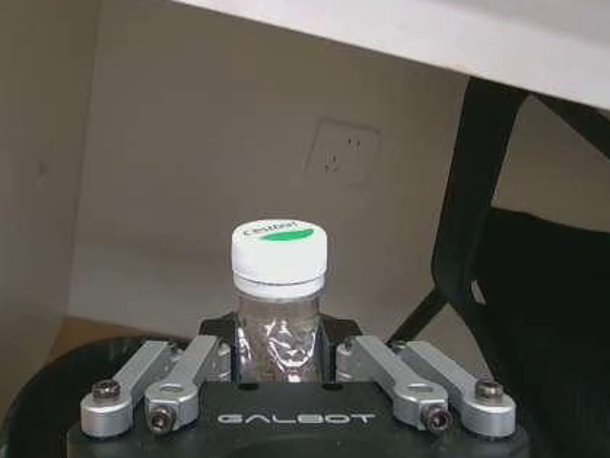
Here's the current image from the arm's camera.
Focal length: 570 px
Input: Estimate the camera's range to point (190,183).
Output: around 77.1 cm
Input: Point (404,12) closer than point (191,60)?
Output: yes
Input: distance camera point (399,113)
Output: around 75.3 cm
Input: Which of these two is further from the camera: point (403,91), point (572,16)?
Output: point (403,91)
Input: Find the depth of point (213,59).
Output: around 69.3 cm
